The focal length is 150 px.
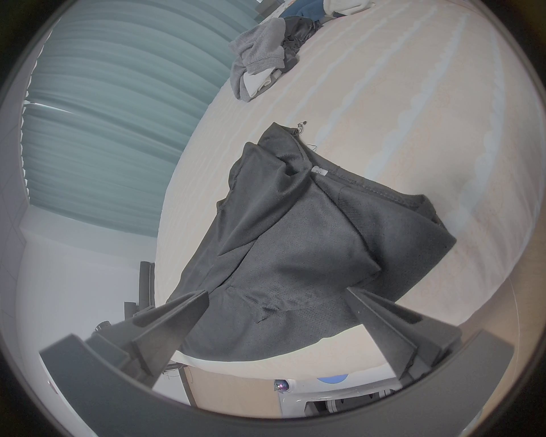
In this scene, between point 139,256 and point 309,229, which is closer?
point 309,229

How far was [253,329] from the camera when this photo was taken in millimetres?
143

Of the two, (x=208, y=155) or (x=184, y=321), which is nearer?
(x=184, y=321)

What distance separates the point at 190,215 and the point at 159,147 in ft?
4.792

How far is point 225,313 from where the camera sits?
183mm

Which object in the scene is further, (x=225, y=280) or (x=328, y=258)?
(x=225, y=280)

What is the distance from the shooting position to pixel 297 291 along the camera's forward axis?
118 millimetres

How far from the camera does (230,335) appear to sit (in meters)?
0.167

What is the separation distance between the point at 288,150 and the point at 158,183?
201.8 cm

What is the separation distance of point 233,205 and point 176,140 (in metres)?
1.647

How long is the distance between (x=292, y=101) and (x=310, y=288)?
0.869 feet

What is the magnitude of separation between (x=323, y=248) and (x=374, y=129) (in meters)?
0.122

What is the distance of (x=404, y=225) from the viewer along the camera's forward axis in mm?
78

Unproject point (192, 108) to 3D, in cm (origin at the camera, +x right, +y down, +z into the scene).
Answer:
(-77.1, -106.6, 110.8)

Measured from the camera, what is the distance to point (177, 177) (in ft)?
2.873

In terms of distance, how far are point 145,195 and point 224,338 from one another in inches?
85.03

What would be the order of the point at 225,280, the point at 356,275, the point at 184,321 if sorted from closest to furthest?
the point at 184,321 → the point at 356,275 → the point at 225,280

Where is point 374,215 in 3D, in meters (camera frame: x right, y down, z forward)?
(0.073, -0.003, 0.093)

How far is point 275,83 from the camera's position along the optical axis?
262mm

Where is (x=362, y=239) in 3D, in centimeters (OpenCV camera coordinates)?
(6.5, 1.5, 9.7)

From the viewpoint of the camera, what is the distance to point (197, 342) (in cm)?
23.3

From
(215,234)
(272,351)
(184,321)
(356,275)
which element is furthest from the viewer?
(215,234)

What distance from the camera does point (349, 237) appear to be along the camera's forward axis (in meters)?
0.103
